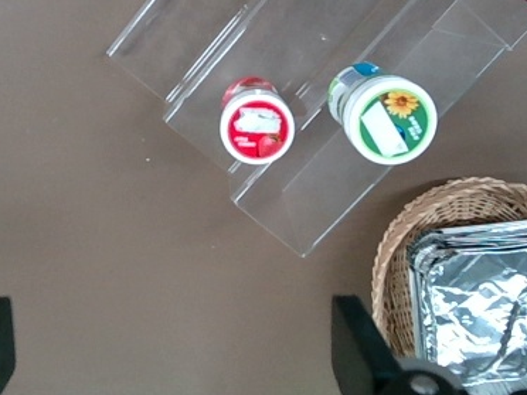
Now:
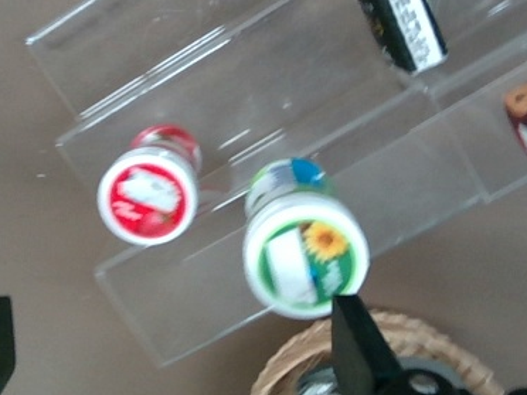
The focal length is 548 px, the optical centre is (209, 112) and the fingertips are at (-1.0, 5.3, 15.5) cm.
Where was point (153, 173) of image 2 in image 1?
[256, 107]
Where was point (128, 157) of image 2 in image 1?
[233, 103]
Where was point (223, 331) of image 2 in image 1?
[341, 216]
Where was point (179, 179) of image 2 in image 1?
[276, 106]
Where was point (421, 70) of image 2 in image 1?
out of view
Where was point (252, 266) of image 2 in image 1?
[356, 138]
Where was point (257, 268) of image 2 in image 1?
[359, 138]
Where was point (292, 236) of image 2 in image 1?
[378, 106]
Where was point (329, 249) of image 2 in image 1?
[406, 109]
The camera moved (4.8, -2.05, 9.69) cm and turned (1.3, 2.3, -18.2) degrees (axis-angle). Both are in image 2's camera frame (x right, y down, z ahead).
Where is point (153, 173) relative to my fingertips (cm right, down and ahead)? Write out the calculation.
In image 1: (256, 107)
Lens distortion: small
Without the rotation = (256, 107) rotated by (-1.3, -2.3, 18.2) degrees = (232, 131)
Parallax in x = 232 - 153 = 79 px
Pixels from centre = 232 - 209 = 23 px
Depth = (focal length * move right - pixels from centre * move ahead) / parallax = (548 * 4.8 - 23 * 9.69) / 79 = (2630.4 - 222.87) / 79 = 2407.53 / 79 = 30.5 cm
Right of the camera = (x - centre x) * depth / focal length = (153 - 209) * 30.5 / 548 = -3.1 cm
Down from the camera = (y - centre y) * depth / focal length = (173 - 112) * 30.5 / 548 = 3.4 cm
From the fingertips = (right, down, depth) - fingertips = (-3.1, 3.4, 30.5) - (-1.0, 5.3, 15.5) = (-2.1, -1.9, 15.0) cm
Would the fingertips close on that exact spot? no
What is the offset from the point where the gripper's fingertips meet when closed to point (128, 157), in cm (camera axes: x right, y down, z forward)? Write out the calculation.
In image 1: (233, 103)
Lens distortion: small
Without the rotation = (233, 103) rotated by (-1.3, -2.3, 18.2) degrees = (211, 120)
Parallax in x = 211 - 128 = 83 px
Pixels from centre = 211 - 209 = 2 px
Depth = (focal length * move right - pixels from centre * move ahead) / parallax = (548 * 4.8 - 2 * 9.69) / 83 = (2630.4 - 19.38) / 83 = 2611.02 / 83 = 31.5 cm
Right of the camera = (x - centre x) * depth / focal length = (128 - 209) * 31.5 / 548 = -4.7 cm
Down from the camera = (y - centre y) * depth / focal length = (157 - 112) * 31.5 / 548 = 2.6 cm
From the fingertips = (right, down, depth) - fingertips = (-4.7, 2.6, 31.5) - (-1.0, 5.3, 15.5) = (-3.7, -2.7, 16.0) cm
Would the fingertips close on that exact spot? no
